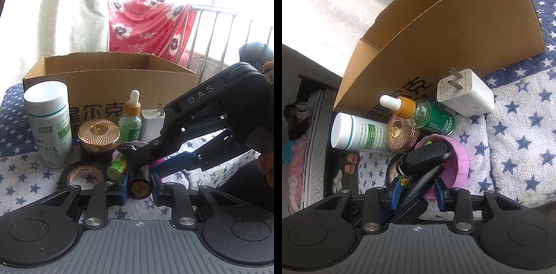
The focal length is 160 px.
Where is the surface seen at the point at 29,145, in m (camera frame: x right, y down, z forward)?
(-0.172, 0.013, 0.209)

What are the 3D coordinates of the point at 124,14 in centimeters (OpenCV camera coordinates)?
(-14.0, -125.7, 126.2)

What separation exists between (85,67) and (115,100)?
20.3 cm

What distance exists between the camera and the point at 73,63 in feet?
1.134

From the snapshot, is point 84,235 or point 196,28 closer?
point 84,235

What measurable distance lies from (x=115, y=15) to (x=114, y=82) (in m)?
1.567

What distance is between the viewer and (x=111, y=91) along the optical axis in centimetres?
22.4

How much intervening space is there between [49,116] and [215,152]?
172mm

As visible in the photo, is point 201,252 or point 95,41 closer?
point 201,252

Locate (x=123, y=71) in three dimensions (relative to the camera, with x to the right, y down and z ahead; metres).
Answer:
(-0.020, -0.092, 0.211)

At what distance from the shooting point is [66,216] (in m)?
0.062

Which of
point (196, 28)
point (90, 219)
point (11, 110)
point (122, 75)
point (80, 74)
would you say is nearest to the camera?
point (90, 219)

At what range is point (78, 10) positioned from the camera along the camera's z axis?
76.5cm

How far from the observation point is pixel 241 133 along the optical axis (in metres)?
0.112

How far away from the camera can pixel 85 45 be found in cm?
96.8

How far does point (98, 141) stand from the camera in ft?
0.605

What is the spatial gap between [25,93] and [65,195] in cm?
11.8

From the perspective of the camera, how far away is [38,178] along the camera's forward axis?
0.170 meters

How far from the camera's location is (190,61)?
114.9 centimetres

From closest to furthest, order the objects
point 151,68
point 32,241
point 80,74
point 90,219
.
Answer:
point 32,241, point 90,219, point 80,74, point 151,68

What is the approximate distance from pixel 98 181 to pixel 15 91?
44.1cm

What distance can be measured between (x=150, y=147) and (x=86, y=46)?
1148mm

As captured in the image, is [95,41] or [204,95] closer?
[204,95]
